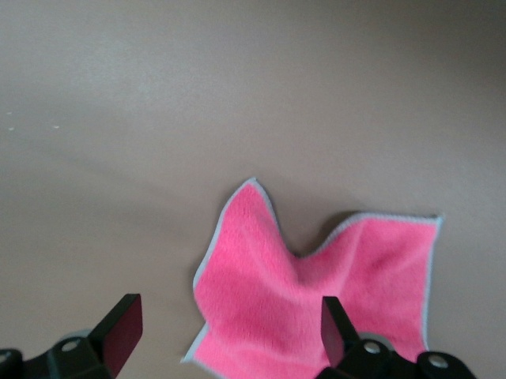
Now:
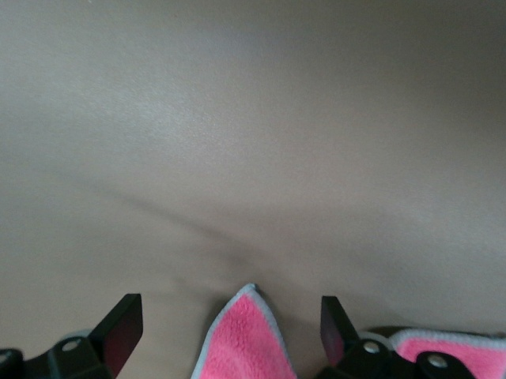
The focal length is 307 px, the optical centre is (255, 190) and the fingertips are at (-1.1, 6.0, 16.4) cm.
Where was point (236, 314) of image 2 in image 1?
[242, 196]
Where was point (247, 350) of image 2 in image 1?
[250, 219]
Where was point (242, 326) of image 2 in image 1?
[246, 203]
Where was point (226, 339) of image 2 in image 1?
[235, 214]
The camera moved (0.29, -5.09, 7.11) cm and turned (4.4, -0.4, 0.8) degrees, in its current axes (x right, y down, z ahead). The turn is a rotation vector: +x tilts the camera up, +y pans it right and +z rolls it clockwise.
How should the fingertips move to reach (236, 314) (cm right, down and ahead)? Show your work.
Same point in image 1: (242, 196)
Lens distortion: small
With the camera's turn undone = (242, 196) rotated by (-4.4, 0.4, -0.8) degrees = (244, 220)
Shift in y = 220 - 314 = -94 px
Pixels from centre = 220 - 190 = 30 px
Depth = (focal length * move down - pixels from centre * move ahead) / shift = (307 * (-5.09) - 30 * 7.11) / (-94) = (-1562.63 - 213.3) / (-94) = -1775.93 / (-94) = 18.9 cm
Right of the camera = (x - centre x) * depth / focal length = (236 - 255) * 18.9 / 307 = -1.2 cm
Down from the camera = (y - centre y) * depth / focal length = (314 - 190) * 18.9 / 307 = 7.6 cm
From the fingertips = (right, down, depth) - fingertips = (-1.2, 7.6, 18.9) - (-1.1, 6.0, 16.4) = (-0.1, 1.6, 2.5) cm
Is that point where the fingertips would close? no
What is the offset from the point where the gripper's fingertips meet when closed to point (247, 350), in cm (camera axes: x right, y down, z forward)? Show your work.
Same point in image 1: (250, 219)
Lens distortion: small
With the camera's turn undone = (250, 219) rotated by (-4.4, 0.4, -0.8) degrees = (253, 243)
Shift in y = 243 - 350 = -107 px
Pixels from centre = 243 - 190 = 53 px
Depth = (focal length * move down - pixels from centre * move ahead) / shift = (307 * (-5.09) - 53 * 7.11) / (-107) = (-1562.63 - 376.83) / (-107) = -1939.46 / (-107) = 18.1 cm
Right of the camera = (x - centre x) * depth / focal length = (247 - 255) * 18.1 / 307 = -0.5 cm
Down from the camera = (y - centre y) * depth / focal length = (350 - 190) * 18.1 / 307 = 9.4 cm
From the fingertips = (right, down, depth) - fingertips = (-0.5, 9.4, 18.1) - (-1.1, 6.0, 16.4) = (0.6, 3.4, 1.7) cm
Is that point where the fingertips would close? no
